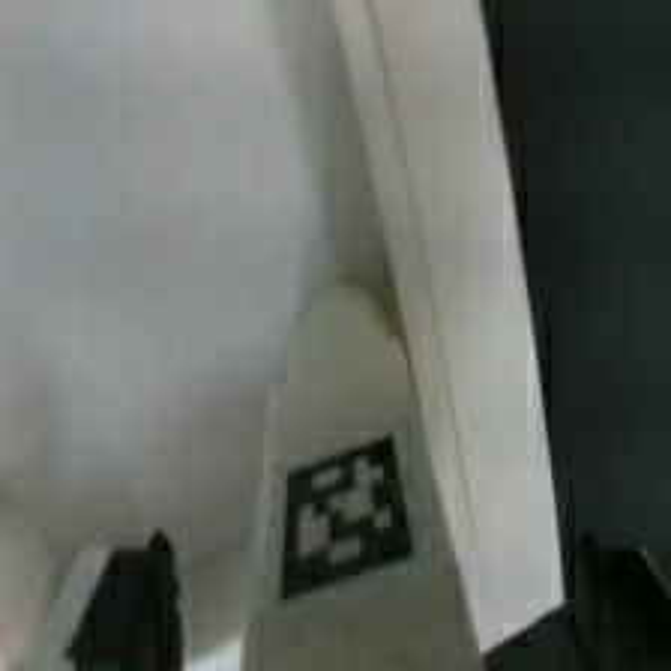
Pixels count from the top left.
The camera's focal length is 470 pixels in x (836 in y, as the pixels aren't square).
Need depth of the surface at (459, 438) from the camera.
[A] 199mm
[B] 117mm
[B]
Please compute the straight-line distance between the surface at (633, 570) and the surface at (651, 160).
[A] 32mm
[B] 87mm
[C] 144mm
[D] 53mm
[B]
How far into the scene is the surface at (417, 121), counting from the camera?
[A] 73mm
[B] 143mm
[C] 102mm
[D] 52mm
[C]
What's the z-distance of the surface at (4, 486) from the camera?
[A] 149mm
[B] 308mm
[A]
